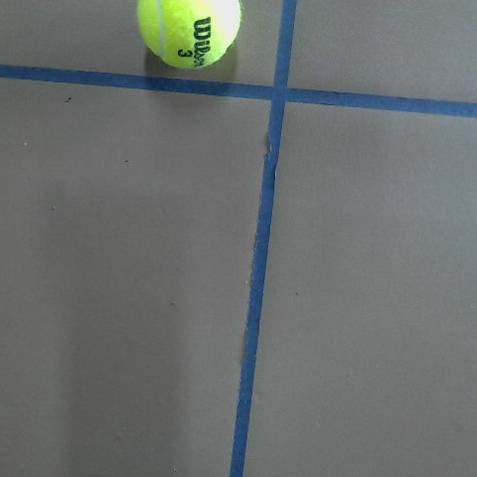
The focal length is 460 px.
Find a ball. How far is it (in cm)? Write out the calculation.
Pixel: (191, 34)
Edge pixels: (141, 34), (237, 34)
Apparent size = 237 - 141 = 96 px
Physical size ≈ 6.3 cm
Depth = focal length · physical size / apparent size = 460 · 6.3 / 96 = 30.2 cm
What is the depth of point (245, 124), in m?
0.346
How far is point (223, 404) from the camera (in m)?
0.355
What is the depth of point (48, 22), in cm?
35.3
